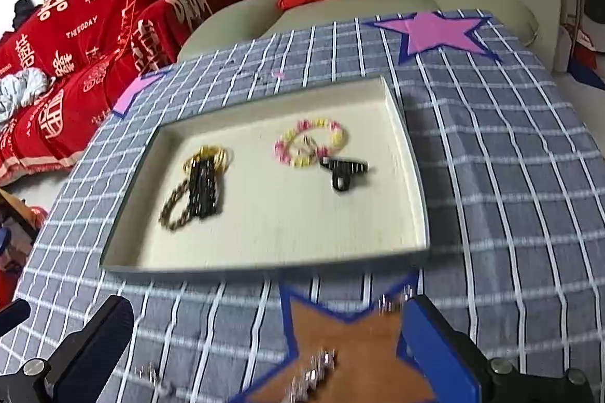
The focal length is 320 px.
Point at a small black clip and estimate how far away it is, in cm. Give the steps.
Location: (342, 169)
Edge pixels: (339, 191), (344, 159)
Size in pixels = √((344 − 339)² + (191 − 159)²) = 32 px
Actual size ≈ 2.8 cm
Distance from the camera = focal length × actual size / size in pixels = 320 × 2.8 / 32 = 28.0 cm
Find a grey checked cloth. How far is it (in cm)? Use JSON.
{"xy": [521, 197], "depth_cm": 20.8}
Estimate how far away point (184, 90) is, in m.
0.51
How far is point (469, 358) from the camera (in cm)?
6.6
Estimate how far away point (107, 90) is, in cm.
113.5
